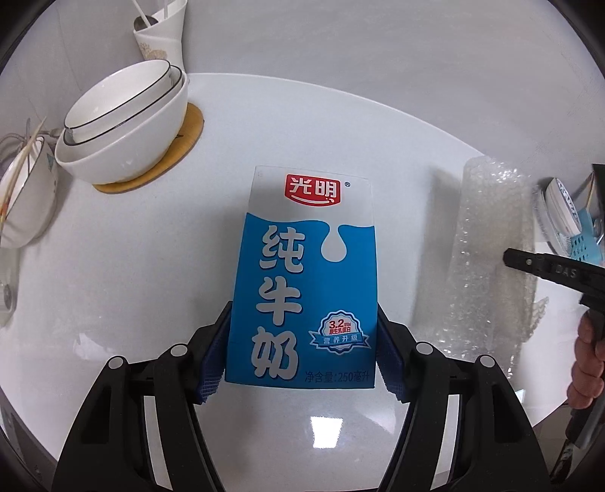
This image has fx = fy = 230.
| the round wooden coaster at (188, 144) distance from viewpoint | 23.9 cm. |
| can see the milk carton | Yes. |
